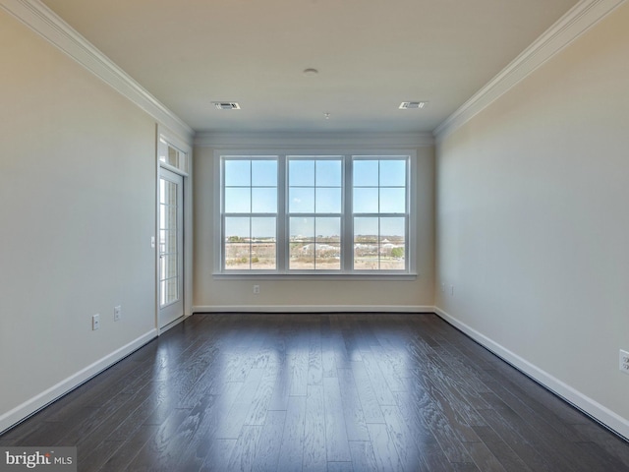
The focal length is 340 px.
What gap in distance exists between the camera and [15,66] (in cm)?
209

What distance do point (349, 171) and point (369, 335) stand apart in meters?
2.36

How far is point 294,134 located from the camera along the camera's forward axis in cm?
493

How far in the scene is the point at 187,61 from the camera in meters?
2.93

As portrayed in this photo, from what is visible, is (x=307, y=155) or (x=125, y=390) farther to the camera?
(x=307, y=155)

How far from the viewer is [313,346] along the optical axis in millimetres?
3568

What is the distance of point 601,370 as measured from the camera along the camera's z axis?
2123mm

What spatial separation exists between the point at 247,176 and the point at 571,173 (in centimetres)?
390

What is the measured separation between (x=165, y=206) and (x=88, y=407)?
249 cm

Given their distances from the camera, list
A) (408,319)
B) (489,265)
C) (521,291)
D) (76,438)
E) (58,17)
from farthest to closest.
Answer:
(408,319) → (489,265) → (521,291) → (58,17) → (76,438)

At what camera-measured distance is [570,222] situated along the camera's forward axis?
2381 millimetres

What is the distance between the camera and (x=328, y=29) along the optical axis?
2.46 m

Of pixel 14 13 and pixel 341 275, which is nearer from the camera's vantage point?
pixel 14 13

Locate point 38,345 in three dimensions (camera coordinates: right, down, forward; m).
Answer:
(-1.82, 0.72, 2.27)

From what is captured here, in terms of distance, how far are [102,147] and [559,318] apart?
12.7ft

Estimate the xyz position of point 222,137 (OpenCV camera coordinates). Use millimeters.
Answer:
(-1326, -1425, 4965)

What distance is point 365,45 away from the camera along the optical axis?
268cm

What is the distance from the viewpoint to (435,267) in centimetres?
498

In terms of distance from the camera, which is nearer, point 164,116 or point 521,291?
point 521,291

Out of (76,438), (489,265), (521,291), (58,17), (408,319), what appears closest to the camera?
(76,438)

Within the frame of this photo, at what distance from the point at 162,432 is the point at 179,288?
2.91m

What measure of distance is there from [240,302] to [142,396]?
2.56m

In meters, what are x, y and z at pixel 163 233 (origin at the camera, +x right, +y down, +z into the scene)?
(-1.85, -0.03, 4.22)
